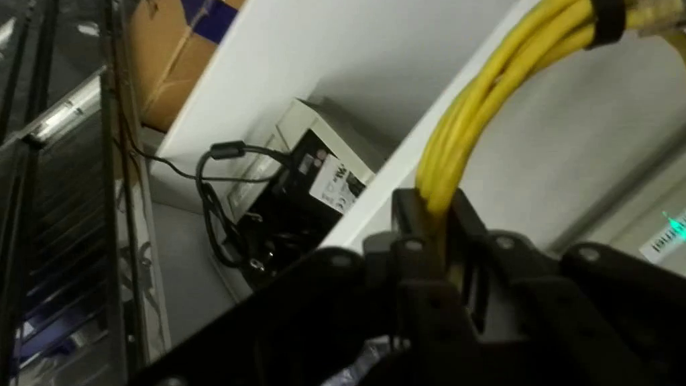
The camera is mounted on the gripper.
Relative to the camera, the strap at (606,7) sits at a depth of 14.3 cm.
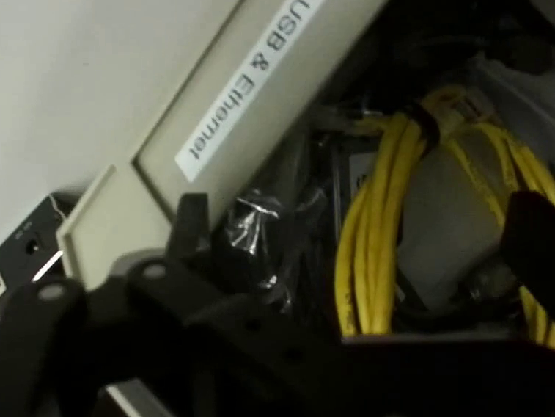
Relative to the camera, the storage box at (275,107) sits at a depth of 17.3 cm.
